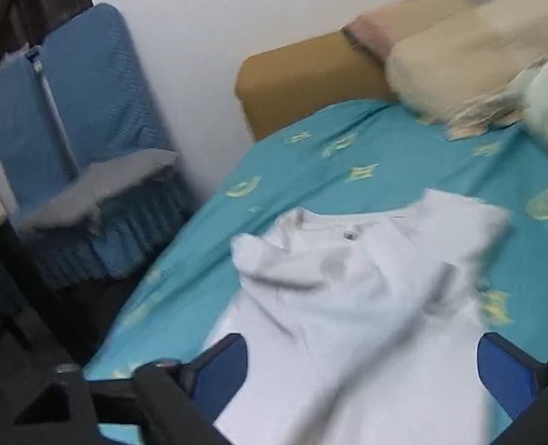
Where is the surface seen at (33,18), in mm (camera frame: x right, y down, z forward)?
(-963, -767, 1449)

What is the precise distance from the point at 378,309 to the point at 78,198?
0.99 meters

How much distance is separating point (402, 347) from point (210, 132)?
3.629 feet

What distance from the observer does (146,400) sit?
0.08 metres

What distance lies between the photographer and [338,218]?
588 millimetres

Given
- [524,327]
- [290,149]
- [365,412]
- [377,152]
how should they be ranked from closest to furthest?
[365,412], [524,327], [377,152], [290,149]

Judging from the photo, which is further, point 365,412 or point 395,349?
point 395,349

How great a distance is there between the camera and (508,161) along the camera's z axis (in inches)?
23.36

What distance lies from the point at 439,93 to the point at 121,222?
80.1 cm

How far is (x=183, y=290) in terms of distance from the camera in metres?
0.59

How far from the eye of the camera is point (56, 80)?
1.34 meters

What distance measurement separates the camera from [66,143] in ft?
4.95

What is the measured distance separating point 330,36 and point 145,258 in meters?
0.73

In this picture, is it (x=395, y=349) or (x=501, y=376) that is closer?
(x=501, y=376)

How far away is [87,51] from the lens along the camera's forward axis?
4.178 feet

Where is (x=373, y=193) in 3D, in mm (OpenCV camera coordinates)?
(138, -41, 625)

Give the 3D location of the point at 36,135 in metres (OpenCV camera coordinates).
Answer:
(-0.868, -0.307, 1.461)

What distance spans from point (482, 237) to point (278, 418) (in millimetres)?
260

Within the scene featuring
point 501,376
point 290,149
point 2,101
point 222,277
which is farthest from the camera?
point 2,101

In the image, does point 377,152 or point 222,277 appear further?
point 377,152

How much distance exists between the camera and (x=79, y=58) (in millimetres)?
1286

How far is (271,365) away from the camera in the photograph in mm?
392

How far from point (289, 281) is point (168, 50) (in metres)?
1.03
